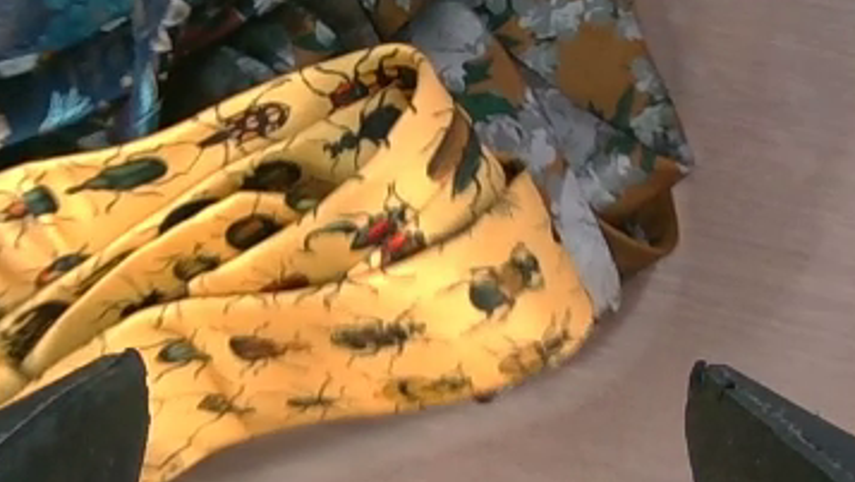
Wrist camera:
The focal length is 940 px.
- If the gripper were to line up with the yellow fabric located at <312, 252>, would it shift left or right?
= left
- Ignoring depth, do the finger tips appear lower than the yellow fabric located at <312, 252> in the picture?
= Yes
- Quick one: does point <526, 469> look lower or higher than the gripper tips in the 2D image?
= Lower
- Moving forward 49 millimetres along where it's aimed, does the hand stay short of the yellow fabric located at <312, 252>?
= Yes
